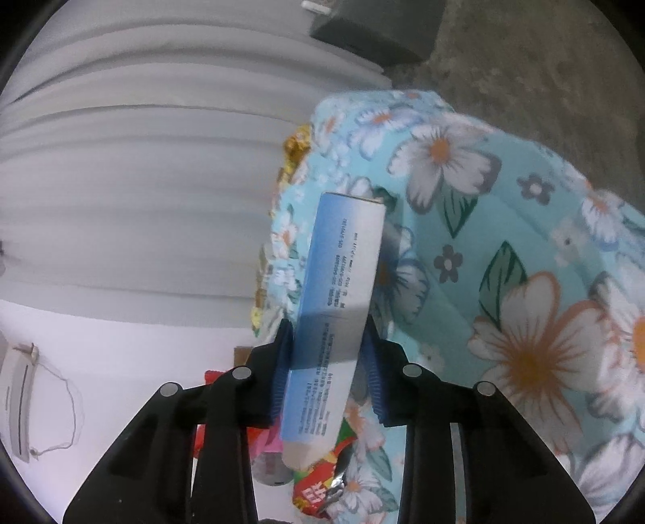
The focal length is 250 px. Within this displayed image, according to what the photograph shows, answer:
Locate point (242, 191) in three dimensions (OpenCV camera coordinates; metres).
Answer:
(-0.367, -0.316, 0.990)

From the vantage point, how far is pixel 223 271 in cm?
118.7

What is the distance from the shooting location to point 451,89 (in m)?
0.53

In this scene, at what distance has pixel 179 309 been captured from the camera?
111.0 cm

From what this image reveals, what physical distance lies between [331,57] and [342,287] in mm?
1045

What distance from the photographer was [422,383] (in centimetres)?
7.2

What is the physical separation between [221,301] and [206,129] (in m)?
0.87

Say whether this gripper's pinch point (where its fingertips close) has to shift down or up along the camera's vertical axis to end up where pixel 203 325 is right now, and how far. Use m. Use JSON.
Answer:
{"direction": "down", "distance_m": 0.274}

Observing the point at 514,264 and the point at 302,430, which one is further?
the point at 302,430

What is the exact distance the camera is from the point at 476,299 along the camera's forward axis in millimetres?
88

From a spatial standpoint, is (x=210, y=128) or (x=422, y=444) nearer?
(x=422, y=444)

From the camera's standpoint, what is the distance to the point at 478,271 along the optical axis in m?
0.09

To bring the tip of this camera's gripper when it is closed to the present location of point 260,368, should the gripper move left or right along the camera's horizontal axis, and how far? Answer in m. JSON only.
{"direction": "left", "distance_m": 0.026}

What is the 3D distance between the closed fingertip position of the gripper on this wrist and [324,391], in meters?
0.03

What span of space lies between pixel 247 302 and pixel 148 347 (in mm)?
631

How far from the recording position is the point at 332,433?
0.11 m

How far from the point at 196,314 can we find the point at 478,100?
4.787 ft

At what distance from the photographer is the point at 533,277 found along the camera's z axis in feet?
0.21

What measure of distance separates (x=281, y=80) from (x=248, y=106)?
0.557 feet

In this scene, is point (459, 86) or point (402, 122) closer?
point (402, 122)

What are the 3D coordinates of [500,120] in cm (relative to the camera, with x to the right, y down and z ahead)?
(42.1, -35.3, 41.9)

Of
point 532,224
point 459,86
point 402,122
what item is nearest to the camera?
point 532,224

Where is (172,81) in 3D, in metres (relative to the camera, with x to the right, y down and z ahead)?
(-0.574, -0.677, 0.585)

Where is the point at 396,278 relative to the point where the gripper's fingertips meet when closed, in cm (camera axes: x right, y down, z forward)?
(3.7, -2.9, 0.5)

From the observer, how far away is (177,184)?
2.806 ft

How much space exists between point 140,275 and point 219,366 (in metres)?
0.67

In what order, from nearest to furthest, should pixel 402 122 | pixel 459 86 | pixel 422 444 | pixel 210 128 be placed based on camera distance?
pixel 422 444 → pixel 402 122 → pixel 459 86 → pixel 210 128
